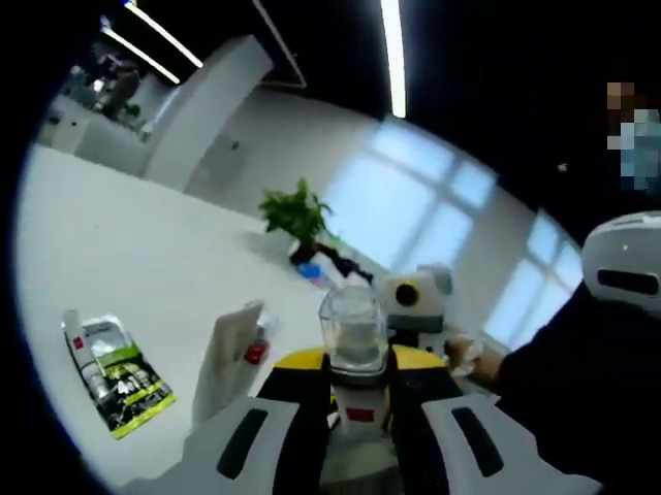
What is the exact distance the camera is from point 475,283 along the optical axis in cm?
216.8

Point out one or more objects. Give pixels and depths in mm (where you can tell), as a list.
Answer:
- potted plant [297, 215]: 998 mm
- white table [124, 248]

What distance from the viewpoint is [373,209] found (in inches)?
93.62

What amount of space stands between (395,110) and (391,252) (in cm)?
166.6

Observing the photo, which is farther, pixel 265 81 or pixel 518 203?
pixel 265 81

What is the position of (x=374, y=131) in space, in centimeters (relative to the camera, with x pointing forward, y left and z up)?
(242.8, -28.7, 153.4)

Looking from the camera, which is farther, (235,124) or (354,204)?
(235,124)

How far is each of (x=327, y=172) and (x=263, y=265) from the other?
1940 mm

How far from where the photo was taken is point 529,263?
2.07 meters

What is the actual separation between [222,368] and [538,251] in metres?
3.16

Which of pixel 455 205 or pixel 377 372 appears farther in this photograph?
pixel 455 205

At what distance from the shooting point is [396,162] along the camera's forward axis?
2.38 m

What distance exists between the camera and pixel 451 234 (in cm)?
225.6

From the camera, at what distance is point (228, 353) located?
129 millimetres

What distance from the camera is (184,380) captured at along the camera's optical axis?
18.6 centimetres

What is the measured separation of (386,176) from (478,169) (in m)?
1.20

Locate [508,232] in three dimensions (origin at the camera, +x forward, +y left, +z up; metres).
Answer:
(2.151, -1.901, 0.262)

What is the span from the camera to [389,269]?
7.618 ft
